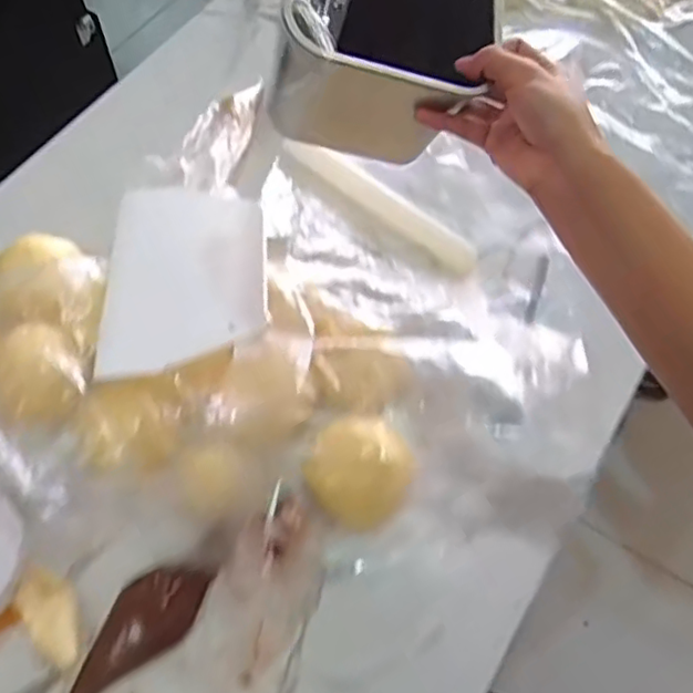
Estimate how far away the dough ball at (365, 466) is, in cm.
50.9
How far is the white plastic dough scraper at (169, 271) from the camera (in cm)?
55.2
